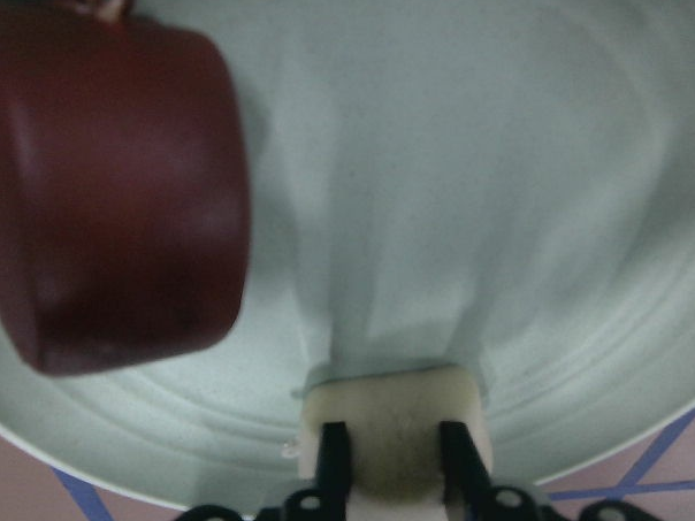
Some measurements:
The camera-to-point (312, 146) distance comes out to one hundred fourteen millimetres.
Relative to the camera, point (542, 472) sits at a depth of one hundred seventy-nine millimetres.
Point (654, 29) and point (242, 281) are ninety-one millimetres apart.
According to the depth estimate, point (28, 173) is sixty-six millimetres from the camera.
